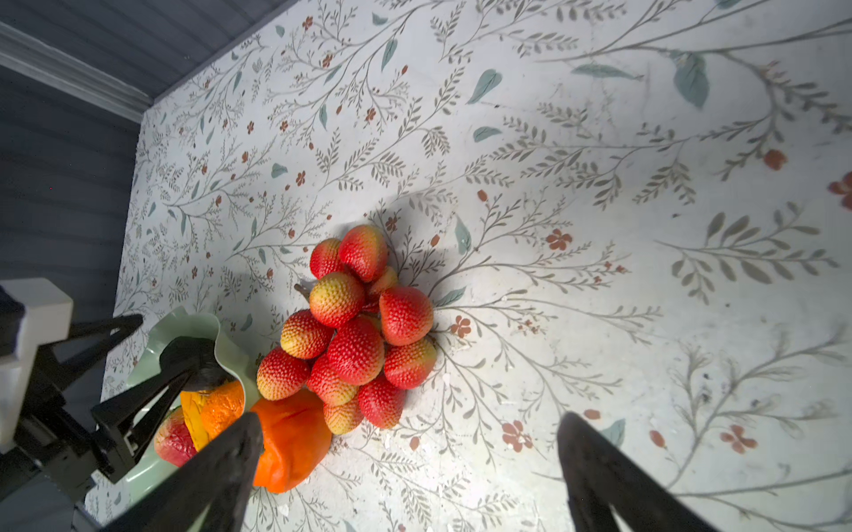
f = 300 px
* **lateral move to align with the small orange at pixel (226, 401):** left: 0.17 meters
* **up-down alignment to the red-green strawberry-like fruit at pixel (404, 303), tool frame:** down: 0.03 meters
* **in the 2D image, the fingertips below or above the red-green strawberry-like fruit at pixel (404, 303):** below
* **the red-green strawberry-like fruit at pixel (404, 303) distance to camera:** 0.20 meters
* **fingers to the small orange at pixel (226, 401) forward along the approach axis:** 0.13 meters
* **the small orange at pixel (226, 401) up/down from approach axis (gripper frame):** down: 0.14 meters
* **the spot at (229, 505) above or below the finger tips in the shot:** below
